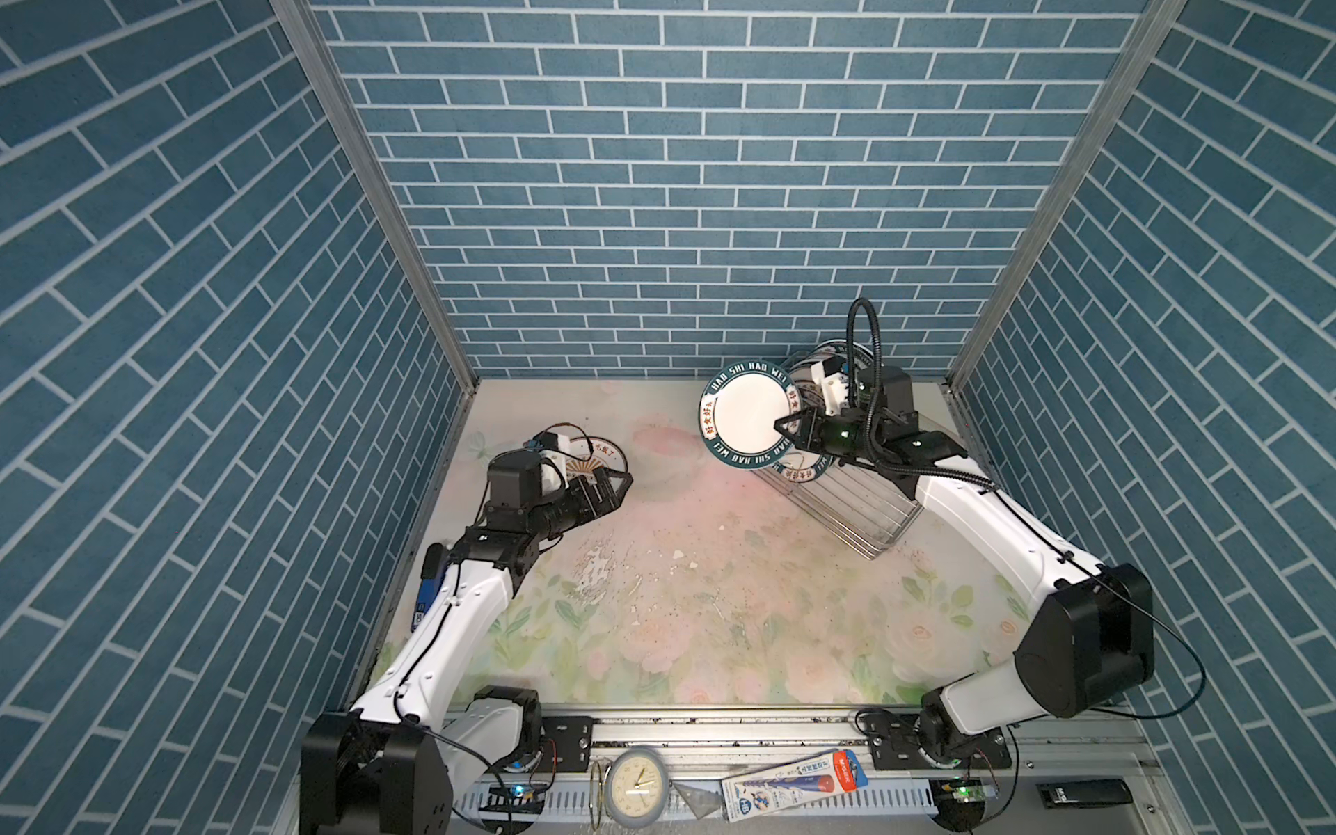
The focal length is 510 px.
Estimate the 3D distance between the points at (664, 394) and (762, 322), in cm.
28.4
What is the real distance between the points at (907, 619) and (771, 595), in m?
0.236
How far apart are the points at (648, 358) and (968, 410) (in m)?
0.785
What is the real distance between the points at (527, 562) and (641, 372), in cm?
73.1
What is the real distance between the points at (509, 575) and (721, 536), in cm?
48.2
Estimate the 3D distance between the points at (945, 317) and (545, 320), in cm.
88.9
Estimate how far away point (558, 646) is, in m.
0.843
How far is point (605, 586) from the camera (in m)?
0.909
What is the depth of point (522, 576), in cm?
60.6
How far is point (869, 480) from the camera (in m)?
1.034
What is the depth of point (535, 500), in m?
0.654
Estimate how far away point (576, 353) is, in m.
1.218
